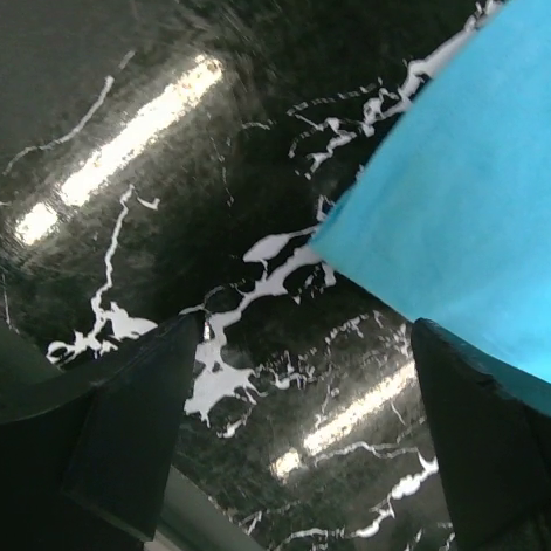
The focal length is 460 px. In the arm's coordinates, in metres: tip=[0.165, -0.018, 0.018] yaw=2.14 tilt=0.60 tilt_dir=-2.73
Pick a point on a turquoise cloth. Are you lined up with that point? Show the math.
Turquoise cloth: pixel (511, 218)
Spot straight below the gripper: (300, 320)
Gap right in the image: about 0.072 m
Gap up in the image: about 0.037 m
Image right, in the arm's axes = (cos(yaw), sin(yaw)) = (cos(2.14), sin(2.14)) = (-0.539, 0.842)
Image up, in the arm's axes = (-sin(yaw), cos(yaw)) = (-0.842, -0.539)
Move = gap right * image right + gap up * image up = 0.072 * (-0.539, 0.842) + 0.037 * (-0.842, -0.539) = (-0.070, 0.041) m
New position = tip + move = (0.165, -0.018) + (-0.070, 0.041) = (0.095, 0.023) m
Length of the move = sqrt((-0.070)^2 + 0.041^2) = 0.081 m
Lined up (within 0.02 m)? 0.081 >= 0.02, so no
